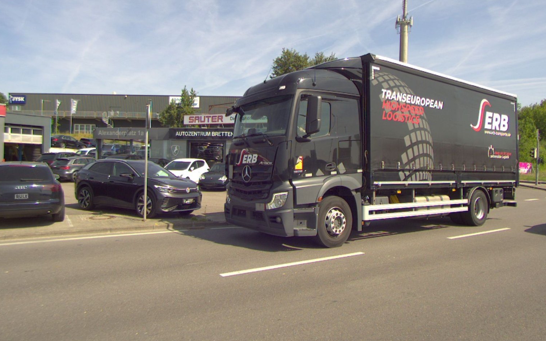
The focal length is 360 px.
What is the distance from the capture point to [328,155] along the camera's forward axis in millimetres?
7267

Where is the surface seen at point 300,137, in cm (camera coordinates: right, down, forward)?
(53, -64, 705)

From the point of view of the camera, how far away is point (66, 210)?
10.5 meters

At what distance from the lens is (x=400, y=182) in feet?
27.7

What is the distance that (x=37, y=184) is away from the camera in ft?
25.5

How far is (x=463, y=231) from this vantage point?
29.8 ft

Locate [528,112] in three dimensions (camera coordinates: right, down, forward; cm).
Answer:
(5707, -1267, 8392)

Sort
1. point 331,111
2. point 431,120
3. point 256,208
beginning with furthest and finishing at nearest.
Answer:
point 431,120 > point 256,208 > point 331,111

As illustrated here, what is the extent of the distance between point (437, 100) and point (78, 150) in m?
33.9

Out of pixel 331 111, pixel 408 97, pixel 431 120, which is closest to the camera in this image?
pixel 331 111

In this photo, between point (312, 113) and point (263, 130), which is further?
point (263, 130)

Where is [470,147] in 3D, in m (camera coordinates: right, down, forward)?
(5.58, -0.63, 10.50)

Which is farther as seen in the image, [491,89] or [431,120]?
[491,89]

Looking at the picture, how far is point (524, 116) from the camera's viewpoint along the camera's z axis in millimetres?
81989

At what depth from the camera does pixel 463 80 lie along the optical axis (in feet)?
33.6

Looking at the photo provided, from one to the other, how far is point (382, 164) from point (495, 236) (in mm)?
3173

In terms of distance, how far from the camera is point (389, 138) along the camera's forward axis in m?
8.16

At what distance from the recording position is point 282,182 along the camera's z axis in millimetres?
7330

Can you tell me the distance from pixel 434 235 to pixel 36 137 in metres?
34.8

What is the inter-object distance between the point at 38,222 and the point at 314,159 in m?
6.57

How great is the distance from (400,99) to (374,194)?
2294 millimetres

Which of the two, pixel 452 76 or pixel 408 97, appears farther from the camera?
pixel 452 76

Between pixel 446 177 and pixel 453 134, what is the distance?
3.83ft
